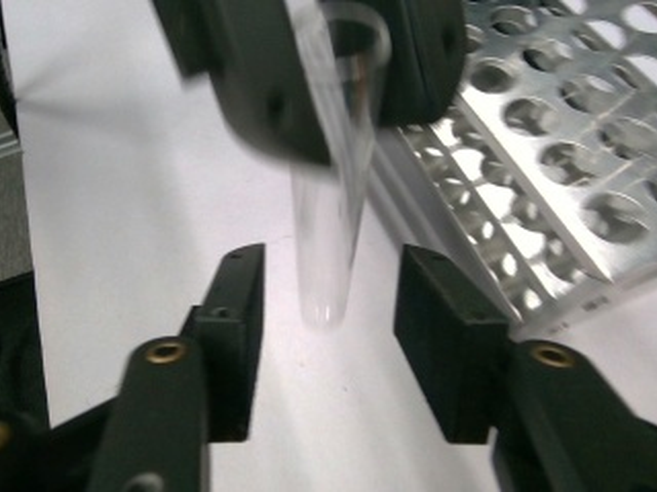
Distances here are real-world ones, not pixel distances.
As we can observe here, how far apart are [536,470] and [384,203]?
18.5 cm

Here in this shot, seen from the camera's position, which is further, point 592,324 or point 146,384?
point 592,324

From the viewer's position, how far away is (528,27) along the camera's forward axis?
0.191 m

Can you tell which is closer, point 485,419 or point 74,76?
point 485,419

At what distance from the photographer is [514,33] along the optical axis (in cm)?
18.9

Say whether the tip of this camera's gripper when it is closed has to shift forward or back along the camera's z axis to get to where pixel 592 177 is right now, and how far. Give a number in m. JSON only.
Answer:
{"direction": "forward", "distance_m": 0.045}

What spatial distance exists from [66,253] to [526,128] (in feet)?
0.750

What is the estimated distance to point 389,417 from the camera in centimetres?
19.3

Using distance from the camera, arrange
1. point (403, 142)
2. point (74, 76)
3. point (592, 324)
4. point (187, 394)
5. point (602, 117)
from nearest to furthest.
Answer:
1. point (187, 394)
2. point (602, 117)
3. point (592, 324)
4. point (403, 142)
5. point (74, 76)

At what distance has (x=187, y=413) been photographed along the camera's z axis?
5.6cm

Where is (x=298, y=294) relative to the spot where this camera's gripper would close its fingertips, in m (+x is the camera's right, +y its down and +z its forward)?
(-0.013, 0.017, 0.106)

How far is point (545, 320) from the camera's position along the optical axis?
0.594 feet

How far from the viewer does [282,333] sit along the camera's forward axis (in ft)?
0.689

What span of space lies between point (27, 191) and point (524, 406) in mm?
283

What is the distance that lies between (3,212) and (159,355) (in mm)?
1225

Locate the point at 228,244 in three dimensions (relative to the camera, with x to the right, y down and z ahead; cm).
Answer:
(-5.3, -0.1, 23.2)

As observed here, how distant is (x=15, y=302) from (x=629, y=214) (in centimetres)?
47.0

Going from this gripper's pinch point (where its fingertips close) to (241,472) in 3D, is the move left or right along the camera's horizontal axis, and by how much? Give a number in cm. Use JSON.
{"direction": "left", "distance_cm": 3.5}

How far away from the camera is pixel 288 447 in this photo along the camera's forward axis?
187 mm

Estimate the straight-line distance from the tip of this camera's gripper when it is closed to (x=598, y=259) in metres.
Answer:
0.089

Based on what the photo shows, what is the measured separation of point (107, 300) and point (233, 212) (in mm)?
79

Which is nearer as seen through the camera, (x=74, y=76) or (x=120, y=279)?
(x=120, y=279)

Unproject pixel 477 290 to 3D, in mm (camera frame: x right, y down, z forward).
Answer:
(27, 8, 84)

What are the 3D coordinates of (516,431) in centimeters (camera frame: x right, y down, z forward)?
(2.8, 2.8, 6.9)

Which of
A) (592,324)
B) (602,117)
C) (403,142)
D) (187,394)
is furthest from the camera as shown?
(403,142)

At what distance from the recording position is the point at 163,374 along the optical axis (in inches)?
2.47

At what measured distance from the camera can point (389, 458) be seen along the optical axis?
0.186m
